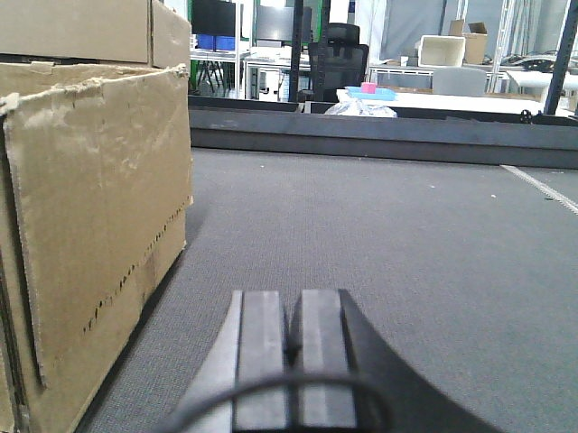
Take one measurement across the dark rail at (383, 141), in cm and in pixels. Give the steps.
Actual size ≈ 8.2 cm
Edge pixels: (382, 158), (385, 118)
Apparent size = √((385 - 382)² + (158 - 118)²) = 40 px
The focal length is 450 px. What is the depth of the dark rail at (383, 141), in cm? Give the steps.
Distance = focal length · actual size / apparent size = 450 · 8.2 / 40 = 92.2 cm
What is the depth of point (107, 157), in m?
0.284
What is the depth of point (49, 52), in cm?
92.0
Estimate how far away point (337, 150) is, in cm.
94.0
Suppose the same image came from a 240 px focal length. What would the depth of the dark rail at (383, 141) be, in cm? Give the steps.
Distance = focal length · actual size / apparent size = 240 · 8.2 / 40 = 49.2 cm
